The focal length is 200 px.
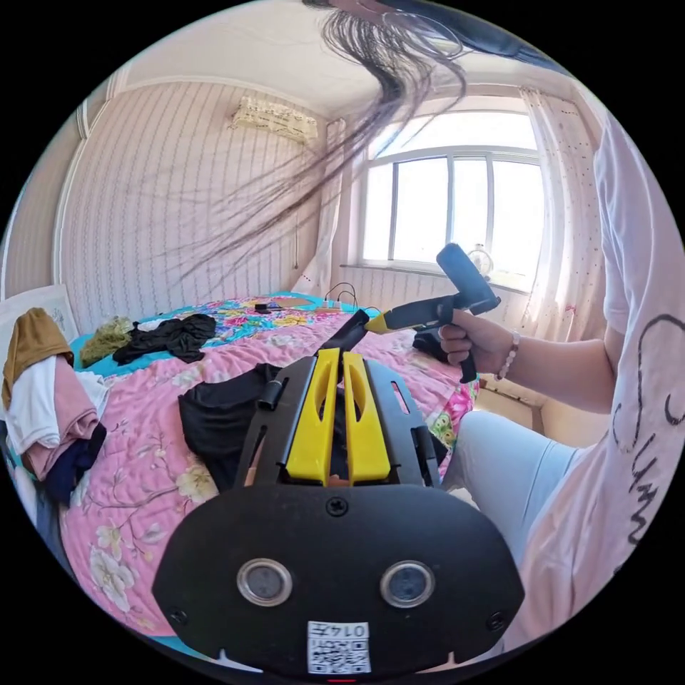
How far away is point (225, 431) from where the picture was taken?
14.18 inches

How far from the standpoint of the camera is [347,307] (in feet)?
4.83

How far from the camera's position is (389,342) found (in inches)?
35.88

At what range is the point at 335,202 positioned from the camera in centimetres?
185.1

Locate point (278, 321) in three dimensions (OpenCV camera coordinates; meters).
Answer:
(-0.386, -0.168, 1.147)

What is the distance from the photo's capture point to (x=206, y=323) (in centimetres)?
94.4

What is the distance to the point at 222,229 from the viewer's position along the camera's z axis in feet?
4.84

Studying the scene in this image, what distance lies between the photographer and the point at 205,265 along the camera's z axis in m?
1.49

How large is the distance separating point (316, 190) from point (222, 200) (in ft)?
3.58

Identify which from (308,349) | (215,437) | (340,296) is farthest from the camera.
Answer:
(340,296)

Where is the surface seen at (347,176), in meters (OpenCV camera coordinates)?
(0.044, -1.943, 1.763)

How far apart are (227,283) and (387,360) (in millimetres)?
1746

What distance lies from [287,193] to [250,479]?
2485 millimetres

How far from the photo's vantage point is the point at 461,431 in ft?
1.45

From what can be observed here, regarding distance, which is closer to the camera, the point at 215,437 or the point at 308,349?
the point at 215,437

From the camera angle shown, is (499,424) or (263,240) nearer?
(499,424)

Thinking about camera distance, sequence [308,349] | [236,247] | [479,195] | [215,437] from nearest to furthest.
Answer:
[215,437] → [308,349] → [479,195] → [236,247]

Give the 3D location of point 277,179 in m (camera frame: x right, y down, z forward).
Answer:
(-0.705, -1.797, 1.600)

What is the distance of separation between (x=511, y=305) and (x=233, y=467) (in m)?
1.86

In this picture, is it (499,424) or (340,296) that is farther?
(340,296)

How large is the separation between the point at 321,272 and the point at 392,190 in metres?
1.20

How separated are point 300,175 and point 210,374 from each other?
7.730 feet

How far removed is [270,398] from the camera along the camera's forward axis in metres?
0.08
